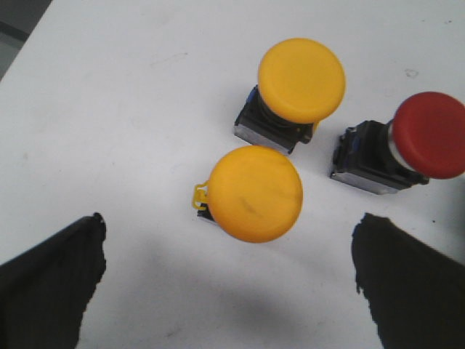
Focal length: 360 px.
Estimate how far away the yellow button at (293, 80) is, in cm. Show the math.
Real size ≈ 3.7 cm
Edge pixels: (258, 80), (344, 80)
Size in the image = 344 - 258 = 86 px
Distance = focal length · real size / size in the image = 360 · 3.7 / 86 = 15.5 cm
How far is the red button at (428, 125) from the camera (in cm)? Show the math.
Real size ≈ 3.7 cm
Edge pixels: (428, 91), (428, 176)
Size in the image = 176 - 91 = 85 px
Distance = focal length · real size / size in the image = 360 · 3.7 / 85 = 15.7 cm
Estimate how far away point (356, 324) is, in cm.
20.2
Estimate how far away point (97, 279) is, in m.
0.099
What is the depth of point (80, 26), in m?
0.225
